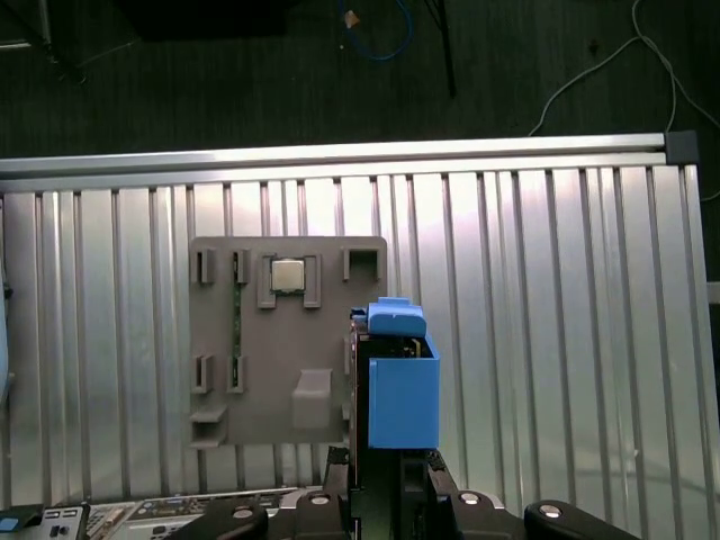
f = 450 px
The distance from the camera to the grey plastic fixture plate is 18 in.
When the disk and the small square silver processor chip are compared by distance to the camera, the closer is the disk.
